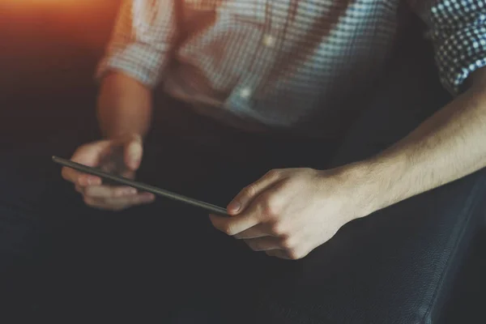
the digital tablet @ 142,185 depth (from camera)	784 mm
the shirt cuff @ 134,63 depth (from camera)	1097 mm
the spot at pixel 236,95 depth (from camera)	1065 mm
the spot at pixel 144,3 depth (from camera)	1073 mm
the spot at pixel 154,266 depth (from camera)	921 mm
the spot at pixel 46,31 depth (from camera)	1294 mm
